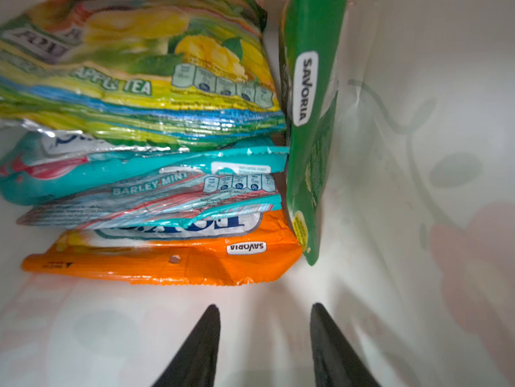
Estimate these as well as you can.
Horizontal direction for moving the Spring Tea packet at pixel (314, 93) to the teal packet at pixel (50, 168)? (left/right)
left
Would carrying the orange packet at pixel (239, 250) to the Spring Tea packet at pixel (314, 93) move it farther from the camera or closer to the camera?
closer
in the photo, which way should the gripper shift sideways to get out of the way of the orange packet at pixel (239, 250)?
right
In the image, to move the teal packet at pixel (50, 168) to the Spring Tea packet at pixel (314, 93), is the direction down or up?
up
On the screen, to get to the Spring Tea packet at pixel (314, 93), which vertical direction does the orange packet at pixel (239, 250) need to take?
up
